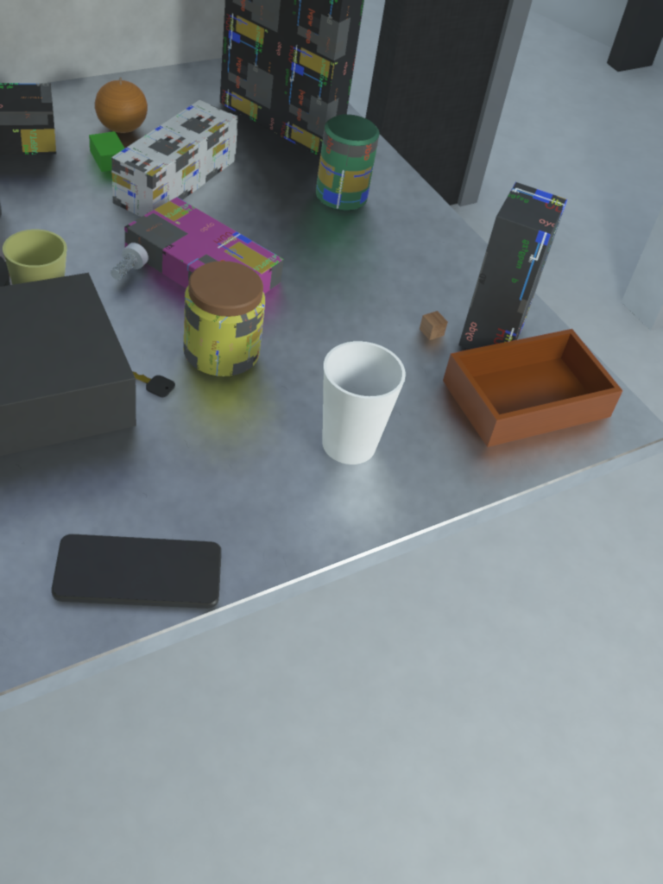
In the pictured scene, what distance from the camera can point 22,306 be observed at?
3.675ft

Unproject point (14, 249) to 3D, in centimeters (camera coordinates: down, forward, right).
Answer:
(-21.9, 118.2, -36.1)

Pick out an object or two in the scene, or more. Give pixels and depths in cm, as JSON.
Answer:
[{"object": "jar", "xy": [224, 318], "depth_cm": 112.4}, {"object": "cup", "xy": [356, 413], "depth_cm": 105.4}]

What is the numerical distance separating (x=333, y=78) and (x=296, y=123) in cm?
10.4

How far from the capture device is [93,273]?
128.5cm

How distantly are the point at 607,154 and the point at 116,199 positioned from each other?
6.591 feet

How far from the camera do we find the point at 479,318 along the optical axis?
4.069 ft

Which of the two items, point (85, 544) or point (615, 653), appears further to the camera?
point (615, 653)

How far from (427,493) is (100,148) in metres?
0.699

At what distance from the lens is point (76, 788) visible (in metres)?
1.542

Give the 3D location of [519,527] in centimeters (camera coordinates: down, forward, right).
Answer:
(16.4, 199.8, 36.2)

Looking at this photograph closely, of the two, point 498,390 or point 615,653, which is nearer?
point 498,390

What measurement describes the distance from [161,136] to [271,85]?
22.1 centimetres

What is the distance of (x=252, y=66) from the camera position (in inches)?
59.59

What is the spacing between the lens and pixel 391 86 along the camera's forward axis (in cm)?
232.7

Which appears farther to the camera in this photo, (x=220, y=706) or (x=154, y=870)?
(x=220, y=706)

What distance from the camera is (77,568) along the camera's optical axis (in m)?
0.979

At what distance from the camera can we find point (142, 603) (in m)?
0.966
